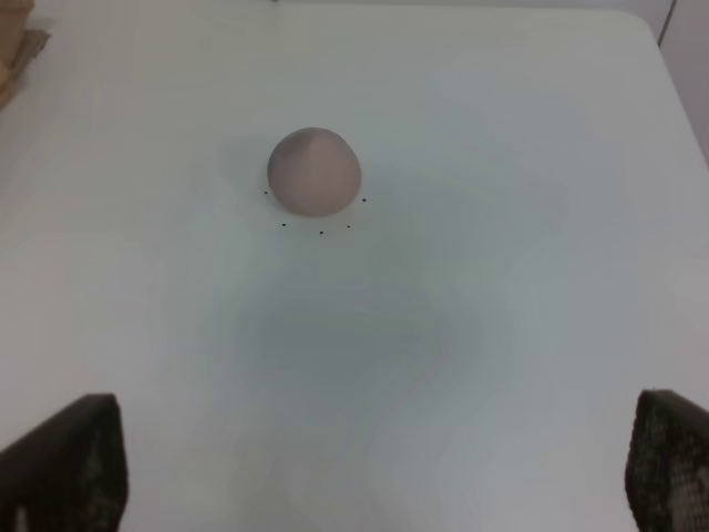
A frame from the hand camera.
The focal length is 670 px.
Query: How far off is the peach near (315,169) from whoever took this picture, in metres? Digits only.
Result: 0.461
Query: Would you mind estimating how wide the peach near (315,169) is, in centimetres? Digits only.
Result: 6.8
